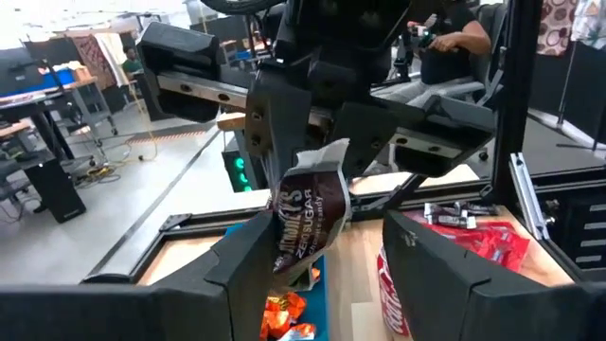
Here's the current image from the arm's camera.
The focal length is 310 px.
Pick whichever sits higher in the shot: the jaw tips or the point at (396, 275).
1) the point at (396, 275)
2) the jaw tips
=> 2
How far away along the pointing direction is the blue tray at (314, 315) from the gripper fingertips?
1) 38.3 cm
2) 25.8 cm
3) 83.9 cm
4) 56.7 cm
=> 2
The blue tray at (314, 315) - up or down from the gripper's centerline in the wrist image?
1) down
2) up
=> 1
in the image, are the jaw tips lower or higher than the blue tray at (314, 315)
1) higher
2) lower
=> 1
